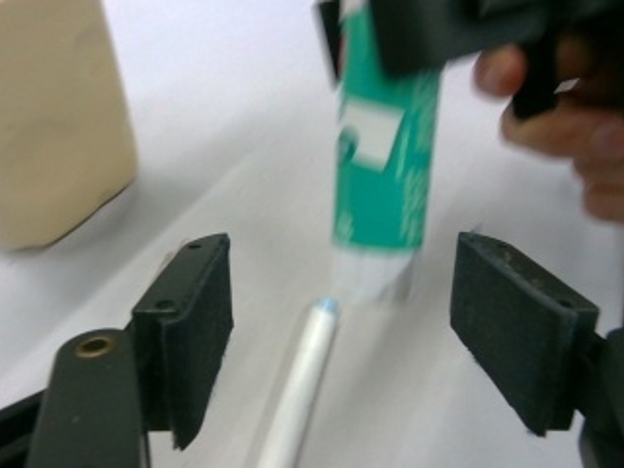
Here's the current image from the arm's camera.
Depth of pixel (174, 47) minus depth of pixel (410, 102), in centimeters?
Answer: about 23.3cm
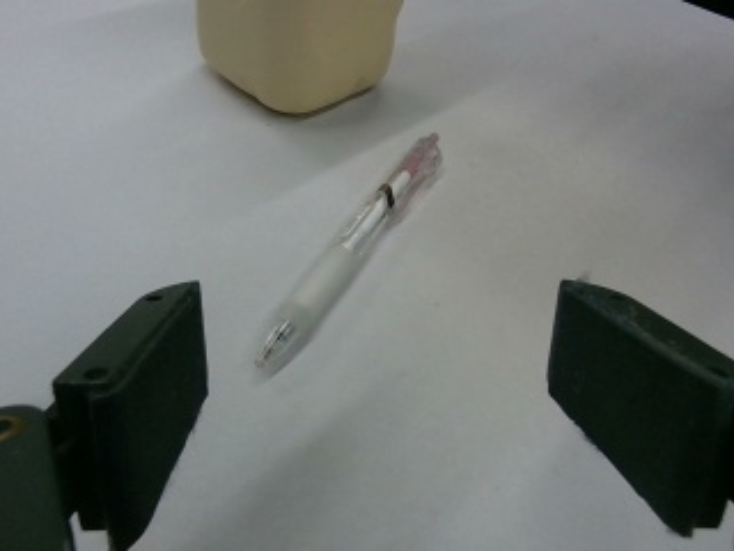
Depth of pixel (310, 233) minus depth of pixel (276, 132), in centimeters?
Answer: about -4.0cm
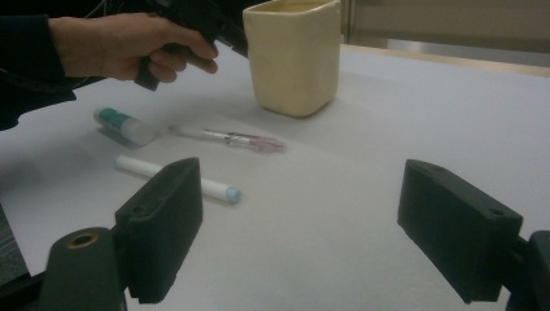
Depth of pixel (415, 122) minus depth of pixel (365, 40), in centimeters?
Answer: about -141.8cm
